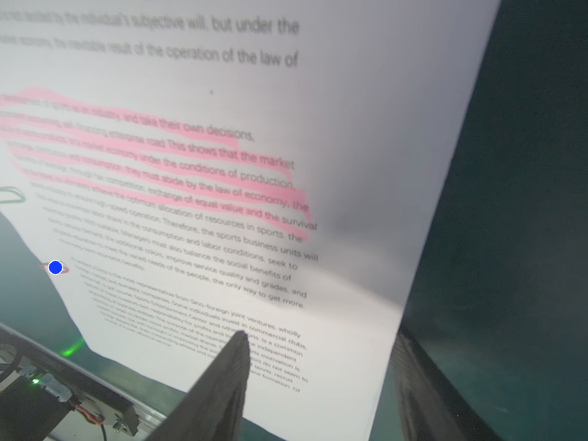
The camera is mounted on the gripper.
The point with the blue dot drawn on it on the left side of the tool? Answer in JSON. {"estimate": true}
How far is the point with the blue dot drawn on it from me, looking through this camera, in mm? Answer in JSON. {"estimate_mm": 152}
